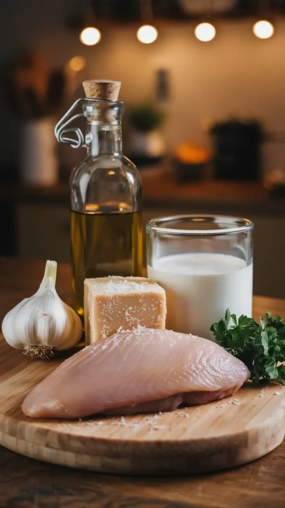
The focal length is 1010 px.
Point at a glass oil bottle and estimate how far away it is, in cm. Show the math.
Position in the image: (102, 194)
Edge pixels: (81, 316), (100, 82)
Size in the image = √((100 - 81)² + (316 - 82)²) = 235 px
Actual size ≈ 20.1 cm
Distance from the camera = focal length × actual size / size in the image = 1010 × 20.1 / 235 = 86.4 cm
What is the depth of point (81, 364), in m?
0.717
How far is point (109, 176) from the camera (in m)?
0.855
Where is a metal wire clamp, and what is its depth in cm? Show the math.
Position in the image: (68, 121)
Edge pixels: (59, 142), (93, 98)
Size in the image = √((93 - 59)² + (142 - 98)²) = 56 px
Actual size ≈ 4.7 cm
Distance from the camera = focal length × actual size / size in the image = 1010 × 4.7 / 56 = 84.8 cm
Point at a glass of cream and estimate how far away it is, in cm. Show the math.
Position in the image: (201, 269)
Edge pixels: (191, 215), (212, 339)
Size in the image = √((212 - 191)² + (339 - 215)²) = 126 px
Actual size ≈ 10.5 cm
Distance from the camera = focal length × actual size / size in the image = 1010 × 10.5 / 126 = 84.2 cm
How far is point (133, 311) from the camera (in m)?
0.795
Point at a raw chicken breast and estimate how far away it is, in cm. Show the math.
Position in the image: (136, 376)
Edge pixels: (28, 394), (242, 362)
Size in the image = √((242 - 28)² + (394 - 362)²) = 216 px
Actual size ≈ 15.3 cm
Distance from the camera = focal length × actual size / size in the image = 1010 × 15.3 / 216 = 71.5 cm
